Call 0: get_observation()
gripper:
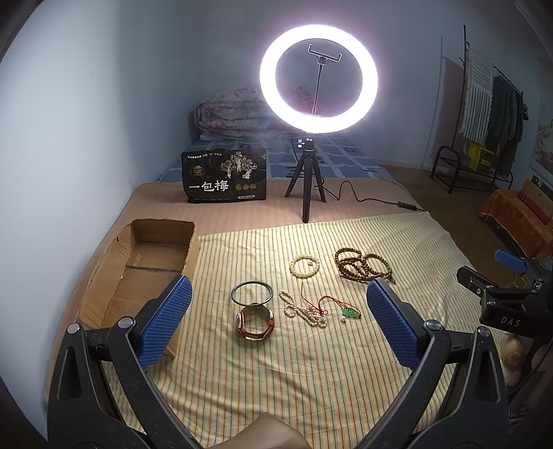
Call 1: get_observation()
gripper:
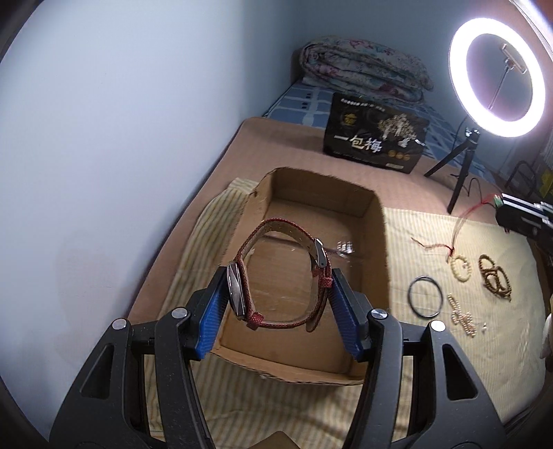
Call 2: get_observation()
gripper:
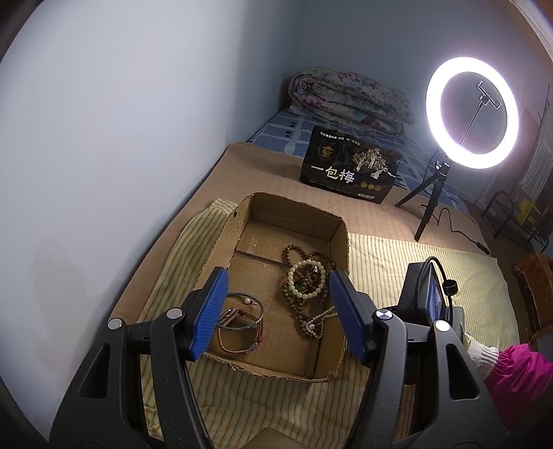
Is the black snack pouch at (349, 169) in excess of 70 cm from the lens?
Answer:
nope
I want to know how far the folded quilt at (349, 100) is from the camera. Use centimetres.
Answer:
From the lens, the folded quilt at (349, 100) is about 96.8 cm away.
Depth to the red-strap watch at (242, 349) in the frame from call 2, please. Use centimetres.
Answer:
The picture puts the red-strap watch at (242, 349) in the frame from call 2 at a depth of 21.9 cm.
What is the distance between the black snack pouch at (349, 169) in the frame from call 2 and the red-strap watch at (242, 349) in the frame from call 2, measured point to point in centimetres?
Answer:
A string stretched from the black snack pouch at (349, 169) in the frame from call 2 to the red-strap watch at (242, 349) in the frame from call 2 would measure 43.7 cm.
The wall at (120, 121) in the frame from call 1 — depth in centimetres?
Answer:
The wall at (120, 121) in the frame from call 1 lies at roughly 17.4 cm from the camera.
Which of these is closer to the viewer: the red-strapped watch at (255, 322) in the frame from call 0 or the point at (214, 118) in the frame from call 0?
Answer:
Out of the red-strapped watch at (255, 322) in the frame from call 0 and the point at (214, 118) in the frame from call 0, closest to the camera is the red-strapped watch at (255, 322) in the frame from call 0.
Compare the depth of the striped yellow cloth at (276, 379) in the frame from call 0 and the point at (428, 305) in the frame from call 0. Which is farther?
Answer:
Comparing how far the striped yellow cloth at (276, 379) in the frame from call 0 and the point at (428, 305) in the frame from call 0 are from the camera, the farther is the point at (428, 305) in the frame from call 0.
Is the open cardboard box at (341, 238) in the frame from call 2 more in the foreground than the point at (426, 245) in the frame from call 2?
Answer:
yep
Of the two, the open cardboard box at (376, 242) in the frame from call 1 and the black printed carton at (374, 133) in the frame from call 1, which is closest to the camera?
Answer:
Measured from the camera, the closer of the open cardboard box at (376, 242) in the frame from call 1 and the black printed carton at (374, 133) in the frame from call 1 is the open cardboard box.
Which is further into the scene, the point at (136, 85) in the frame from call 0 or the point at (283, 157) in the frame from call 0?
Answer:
Given the point at (136, 85) in the frame from call 0 and the point at (283, 157) in the frame from call 0, the farther one from the lens is the point at (283, 157) in the frame from call 0.
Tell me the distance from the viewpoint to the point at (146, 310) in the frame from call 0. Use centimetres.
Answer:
The point at (146, 310) in the frame from call 0 appears at a camera distance of 7.2 cm.
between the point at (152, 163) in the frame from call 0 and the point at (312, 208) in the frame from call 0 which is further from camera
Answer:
Between the point at (312, 208) in the frame from call 0 and the point at (152, 163) in the frame from call 0, the one that lies farther from the camera is the point at (152, 163) in the frame from call 0.
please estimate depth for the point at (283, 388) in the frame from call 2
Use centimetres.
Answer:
Relative to the camera, the point at (283, 388) in the frame from call 2 sits at a depth of 19.4 cm.
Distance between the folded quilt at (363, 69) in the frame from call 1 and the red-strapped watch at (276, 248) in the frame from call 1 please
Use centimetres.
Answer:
The estimated distance from the red-strapped watch at (276, 248) in the frame from call 1 to the folded quilt at (363, 69) in the frame from call 1 is 104.3 cm.
